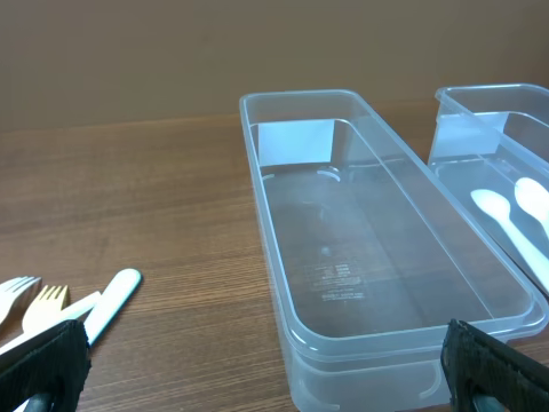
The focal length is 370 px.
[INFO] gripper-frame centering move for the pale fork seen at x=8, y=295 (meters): left 0.205 / down 0.120
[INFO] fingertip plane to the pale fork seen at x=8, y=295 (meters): 0.160
